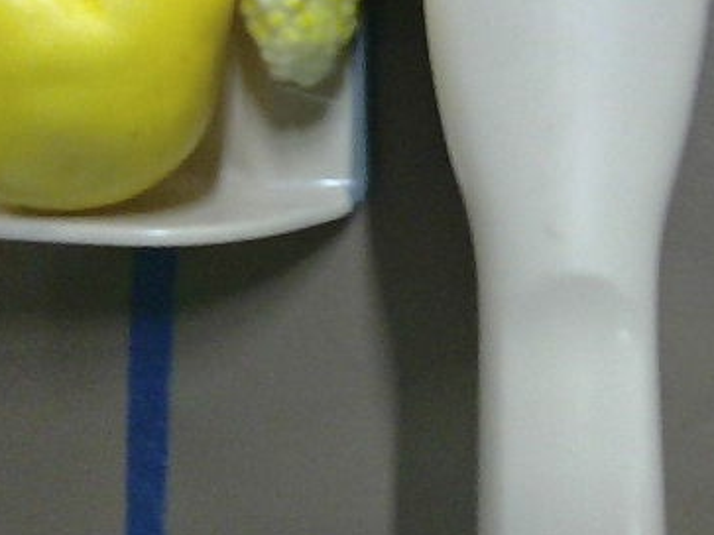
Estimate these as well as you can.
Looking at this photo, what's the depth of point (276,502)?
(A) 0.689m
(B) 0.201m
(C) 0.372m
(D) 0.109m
B
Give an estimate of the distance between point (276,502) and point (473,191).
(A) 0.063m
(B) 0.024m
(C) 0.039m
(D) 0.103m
D
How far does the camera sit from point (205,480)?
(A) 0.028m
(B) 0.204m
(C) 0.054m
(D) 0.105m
B
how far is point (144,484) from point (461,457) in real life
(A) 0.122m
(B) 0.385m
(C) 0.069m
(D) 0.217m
C
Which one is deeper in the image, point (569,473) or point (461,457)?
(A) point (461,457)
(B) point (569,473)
A
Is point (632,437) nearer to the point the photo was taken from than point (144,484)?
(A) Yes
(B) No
A
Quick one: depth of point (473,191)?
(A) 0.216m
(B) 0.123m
B
